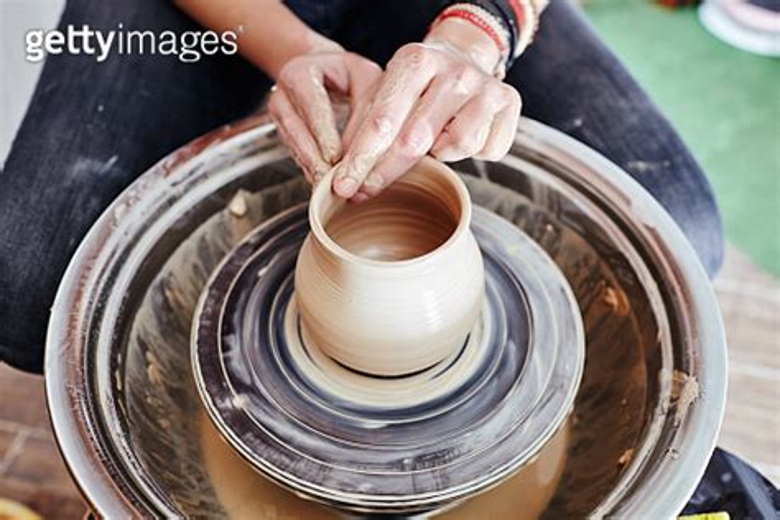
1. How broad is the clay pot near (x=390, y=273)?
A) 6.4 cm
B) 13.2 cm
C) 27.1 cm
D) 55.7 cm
B
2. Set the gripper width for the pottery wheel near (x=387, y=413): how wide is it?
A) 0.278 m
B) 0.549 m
A
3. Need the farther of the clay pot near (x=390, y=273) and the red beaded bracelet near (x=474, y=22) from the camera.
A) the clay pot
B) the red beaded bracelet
B
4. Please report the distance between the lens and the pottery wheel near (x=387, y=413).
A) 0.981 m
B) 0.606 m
A
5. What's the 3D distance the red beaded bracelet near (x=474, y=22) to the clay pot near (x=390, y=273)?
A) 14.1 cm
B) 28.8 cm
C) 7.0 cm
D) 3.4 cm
B
